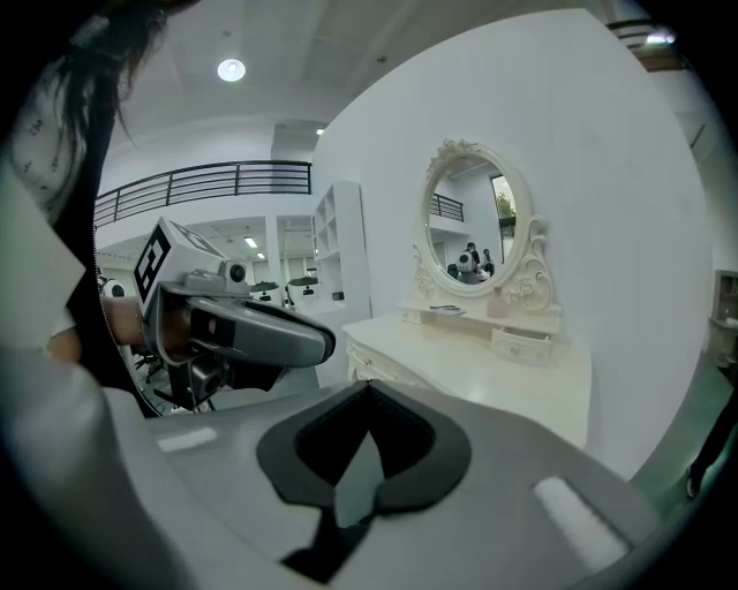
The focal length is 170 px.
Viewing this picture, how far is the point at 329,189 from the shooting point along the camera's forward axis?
1525 millimetres

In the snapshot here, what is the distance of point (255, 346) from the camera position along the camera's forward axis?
9.4 centimetres

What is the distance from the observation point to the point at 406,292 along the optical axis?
1.150 meters

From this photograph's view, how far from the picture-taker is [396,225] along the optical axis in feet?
3.737

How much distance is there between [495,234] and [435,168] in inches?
16.86

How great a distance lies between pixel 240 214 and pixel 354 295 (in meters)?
3.164

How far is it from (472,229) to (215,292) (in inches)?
33.21

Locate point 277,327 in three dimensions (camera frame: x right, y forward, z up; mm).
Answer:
(-57, 100, -21)

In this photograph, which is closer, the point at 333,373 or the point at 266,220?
the point at 333,373

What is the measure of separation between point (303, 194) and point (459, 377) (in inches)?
162.34

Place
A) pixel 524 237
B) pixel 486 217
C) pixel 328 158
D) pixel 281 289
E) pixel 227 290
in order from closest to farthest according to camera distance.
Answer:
pixel 227 290, pixel 524 237, pixel 486 217, pixel 328 158, pixel 281 289

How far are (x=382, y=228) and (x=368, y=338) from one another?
903 mm

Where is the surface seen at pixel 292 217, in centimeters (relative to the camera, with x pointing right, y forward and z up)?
(-163.5, 333.4, 163.1)

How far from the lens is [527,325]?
0.410m

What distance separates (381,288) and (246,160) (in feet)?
14.036

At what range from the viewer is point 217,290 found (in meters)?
0.123

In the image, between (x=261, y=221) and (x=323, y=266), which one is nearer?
(x=323, y=266)

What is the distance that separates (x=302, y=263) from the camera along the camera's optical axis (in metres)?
4.468

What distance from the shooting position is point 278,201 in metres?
3.115

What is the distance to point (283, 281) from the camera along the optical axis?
318.8 cm

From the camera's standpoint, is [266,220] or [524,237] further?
[266,220]

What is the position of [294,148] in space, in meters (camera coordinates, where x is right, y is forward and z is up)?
(-1.813, 3.288, 3.537)

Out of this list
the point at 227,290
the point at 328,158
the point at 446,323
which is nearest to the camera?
the point at 227,290
